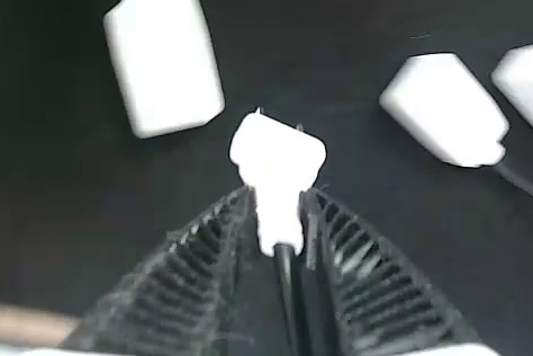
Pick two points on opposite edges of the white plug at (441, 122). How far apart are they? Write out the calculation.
Real size ≈ 3.7 cm
Endpoints: (421, 144), (478, 83)
Apparent size = sqrt((478 - 421)^2 + (144 - 83)^2) = 83 px
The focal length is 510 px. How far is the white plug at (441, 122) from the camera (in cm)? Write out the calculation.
Depth = focal length * real size / apparent size = 510 * 3.7 / 83 = 22.7 cm
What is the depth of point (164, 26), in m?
0.191
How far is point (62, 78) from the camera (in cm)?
19.6
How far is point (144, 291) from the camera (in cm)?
9.1
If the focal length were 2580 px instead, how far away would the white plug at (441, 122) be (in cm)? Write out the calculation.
Depth = focal length * real size / apparent size = 2580 * 3.7 / 83 = 115.0 cm
